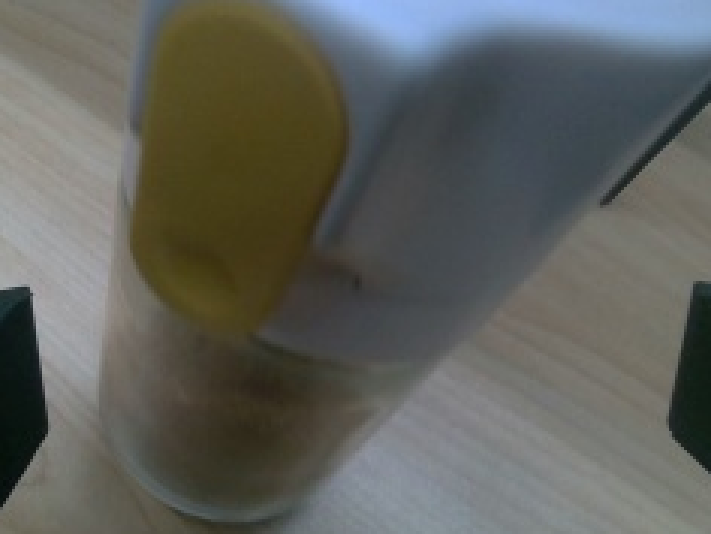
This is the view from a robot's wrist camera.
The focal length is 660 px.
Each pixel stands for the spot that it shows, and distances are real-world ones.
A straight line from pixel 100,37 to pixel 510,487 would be 15.5 cm long.
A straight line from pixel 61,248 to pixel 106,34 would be 7.6 cm long.
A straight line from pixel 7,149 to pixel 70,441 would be 7.2 cm long.
